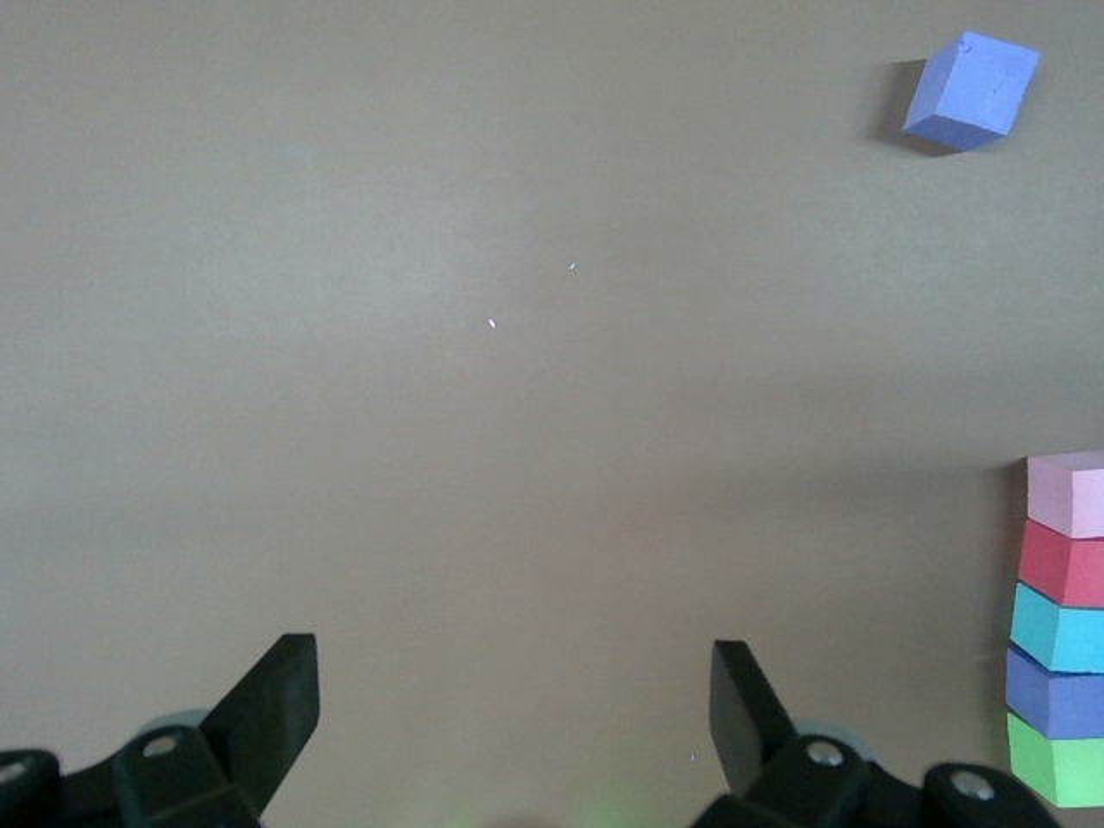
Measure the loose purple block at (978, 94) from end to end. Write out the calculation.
Physical size: about 7.9 cm
Opposite edges: (921, 75), (1019, 108)
Apparent size = sqrt((1019 - 921)^2 + (108 - 75)^2) = 103 px
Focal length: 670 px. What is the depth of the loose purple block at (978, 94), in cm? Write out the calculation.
Depth = focal length * physical size / apparent size = 670 * 7.9 / 103 = 51.4 cm
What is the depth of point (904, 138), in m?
0.569
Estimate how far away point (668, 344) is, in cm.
60.9
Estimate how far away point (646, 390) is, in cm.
61.7
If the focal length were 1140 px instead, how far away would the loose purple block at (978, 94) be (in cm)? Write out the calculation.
Depth = focal length * physical size / apparent size = 1140 * 7.9 / 103 = 87.4 cm
